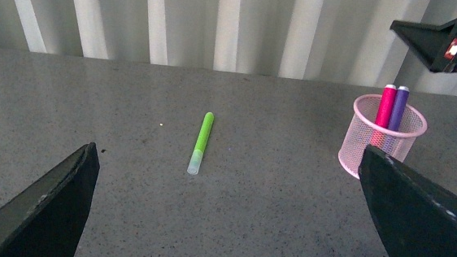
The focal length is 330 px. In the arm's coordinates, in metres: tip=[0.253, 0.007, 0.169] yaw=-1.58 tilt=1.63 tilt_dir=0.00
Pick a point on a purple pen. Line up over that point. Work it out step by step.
Purple pen: at (400, 106)
Where the gripper would land: below the picture
Offset right in the picture ≈ 0.253 m
Offset up in the picture ≈ 0.271 m
Picture right, in the arm's axes = (cos(yaw), sin(yaw)) = (cos(-1.58), sin(-1.58)) = (-0.009, -1.000)
Picture up, in the arm's axes = (-sin(yaw), cos(yaw)) = (1.000, -0.009)
Move = offset right × picture right + offset up × picture up = 0.253 × (-0.009, -1.000) + 0.271 × (1.000, -0.009) = (0.269, -0.255) m
Target = tip + move = (0.253, 0.007) + (0.269, -0.255) = (0.522, -0.248) m
Length of the move = √(0.269² + (-0.255)²) = 0.371 m
Lined up before the move (within 0.02 m)? 0.371 ≥ 0.02, so no
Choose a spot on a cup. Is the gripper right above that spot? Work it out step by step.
Cup: at (380, 137)
Where the gripper would land: below the picture
Offset right in the picture ≈ 0.230 m
Offset up in the picture ≈ 0.257 m
Picture right, in the arm's axes = (cos(yaw), sin(yaw)) = (cos(-1.58), sin(-1.58)) = (-0.009, -1.000)
Picture up, in the arm's axes = (-sin(yaw), cos(yaw)) = (1.000, -0.009)
Move = offset right × picture right + offset up × picture up = 0.230 × (-0.009, -1.000) + 0.257 × (1.000, -0.009) = (0.255, -0.232) m
Target = tip + move = (0.253, 0.007) + (0.255, -0.232) = (0.508, -0.225) m
Length of the move = √(0.255² + (-0.232)²) = 0.345 m
Lined up (within 0.02 m)? 0.345 ≥ 0.02, so no
